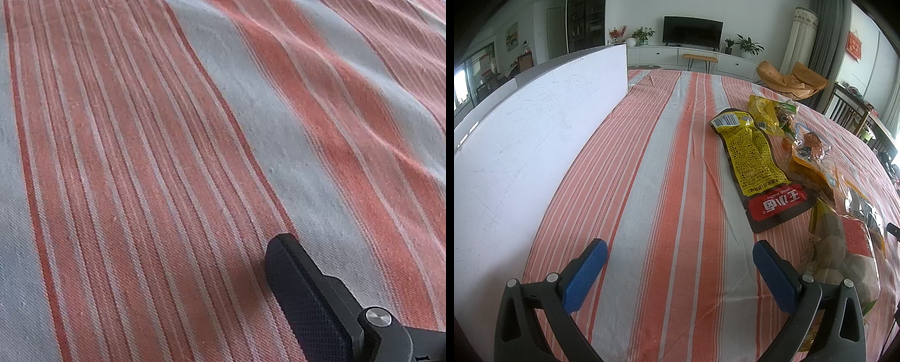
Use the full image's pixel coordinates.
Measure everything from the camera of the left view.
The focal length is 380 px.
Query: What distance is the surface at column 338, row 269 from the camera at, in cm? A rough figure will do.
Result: 12 cm
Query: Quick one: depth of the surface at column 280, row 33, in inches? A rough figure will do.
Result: 7 in
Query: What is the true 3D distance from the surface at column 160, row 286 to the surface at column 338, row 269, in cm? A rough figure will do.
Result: 6 cm
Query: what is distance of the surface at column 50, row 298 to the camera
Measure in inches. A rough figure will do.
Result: 4 in
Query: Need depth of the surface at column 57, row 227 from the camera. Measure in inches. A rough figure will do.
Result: 4 in
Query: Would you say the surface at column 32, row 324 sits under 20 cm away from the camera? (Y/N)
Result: Y
